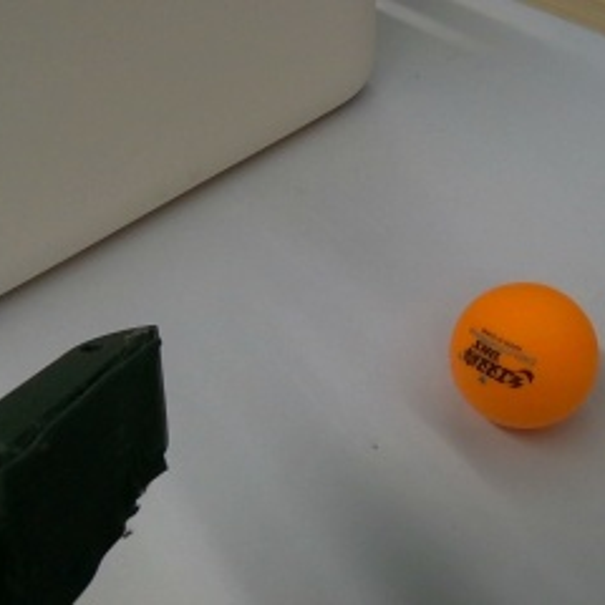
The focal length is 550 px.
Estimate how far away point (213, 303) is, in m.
0.20
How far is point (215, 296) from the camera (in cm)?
19.8
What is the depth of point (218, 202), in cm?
22.6
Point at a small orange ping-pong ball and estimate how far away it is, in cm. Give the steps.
Location: (525, 339)
Endpoints: (473, 303), (578, 408)
Apparent size = sqrt((578 - 473)^2 + (408 - 303)^2) = 148 px
Physical size ≈ 3.8 cm
Depth = focal length * physical size / apparent size = 550 * 3.8 / 148 = 14.1 cm
